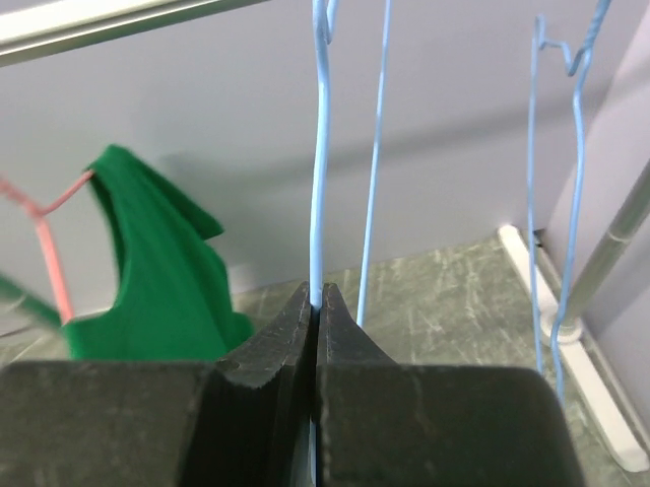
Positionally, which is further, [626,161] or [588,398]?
[588,398]

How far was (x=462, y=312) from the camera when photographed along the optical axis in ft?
2.09

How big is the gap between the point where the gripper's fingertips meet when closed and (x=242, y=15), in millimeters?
330

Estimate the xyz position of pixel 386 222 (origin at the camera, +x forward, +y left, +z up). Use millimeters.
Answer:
(643, -86, 31)

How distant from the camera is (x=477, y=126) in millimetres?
511

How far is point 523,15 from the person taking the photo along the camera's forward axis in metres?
0.40

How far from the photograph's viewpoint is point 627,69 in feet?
1.47

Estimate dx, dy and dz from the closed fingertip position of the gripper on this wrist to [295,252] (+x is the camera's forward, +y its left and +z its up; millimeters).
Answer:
(523, 59, 1)

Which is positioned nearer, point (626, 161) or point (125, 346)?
point (125, 346)

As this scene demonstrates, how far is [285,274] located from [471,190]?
1.137 feet

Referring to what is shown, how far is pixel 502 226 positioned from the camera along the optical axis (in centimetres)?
69.0

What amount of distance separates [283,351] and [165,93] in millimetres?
419

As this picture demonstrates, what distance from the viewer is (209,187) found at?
535 millimetres

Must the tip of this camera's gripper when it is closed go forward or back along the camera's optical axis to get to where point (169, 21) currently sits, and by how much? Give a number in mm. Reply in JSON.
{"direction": "forward", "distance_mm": 29}

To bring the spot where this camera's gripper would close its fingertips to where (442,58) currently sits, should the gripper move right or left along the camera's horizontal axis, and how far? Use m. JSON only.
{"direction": "right", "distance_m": 0.123}

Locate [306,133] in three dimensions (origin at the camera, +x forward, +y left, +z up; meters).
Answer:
(0.486, 0.033, 0.132)

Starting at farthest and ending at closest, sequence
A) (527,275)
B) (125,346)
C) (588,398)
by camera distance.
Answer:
(527,275) > (588,398) > (125,346)

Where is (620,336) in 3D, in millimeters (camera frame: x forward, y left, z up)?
(560, -408, -135)

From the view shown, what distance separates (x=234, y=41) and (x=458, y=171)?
34.6cm

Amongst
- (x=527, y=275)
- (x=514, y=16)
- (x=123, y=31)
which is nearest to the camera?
(x=123, y=31)

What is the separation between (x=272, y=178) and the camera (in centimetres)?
53.7

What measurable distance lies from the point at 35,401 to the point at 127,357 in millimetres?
281

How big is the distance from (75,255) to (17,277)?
0.382ft

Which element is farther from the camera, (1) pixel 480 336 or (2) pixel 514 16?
(1) pixel 480 336

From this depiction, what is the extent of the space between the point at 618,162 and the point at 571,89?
0.361 ft

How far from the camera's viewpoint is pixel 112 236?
34.7cm

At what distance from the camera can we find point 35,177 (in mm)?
483
